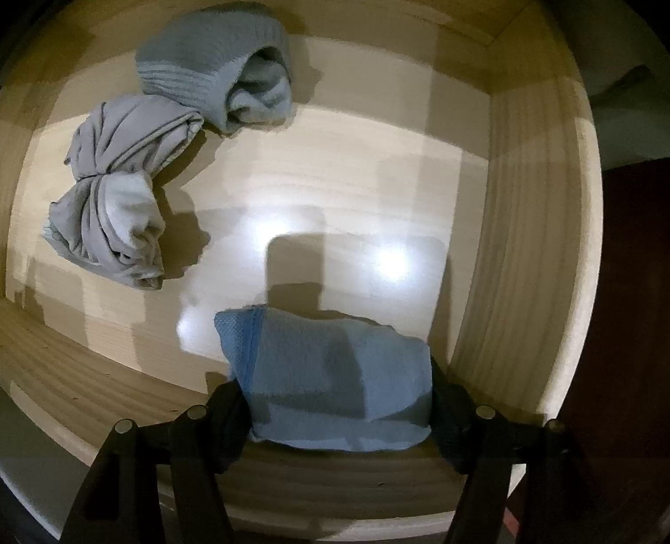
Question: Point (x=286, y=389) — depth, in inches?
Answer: 3.2 in

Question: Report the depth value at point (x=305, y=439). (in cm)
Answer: 7.8 cm

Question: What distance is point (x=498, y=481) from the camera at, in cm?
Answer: 4.0 cm

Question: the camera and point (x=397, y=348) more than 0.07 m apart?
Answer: Yes

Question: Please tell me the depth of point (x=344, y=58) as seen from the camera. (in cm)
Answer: 11.4 cm

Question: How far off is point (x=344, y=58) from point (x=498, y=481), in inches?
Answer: 7.3 in

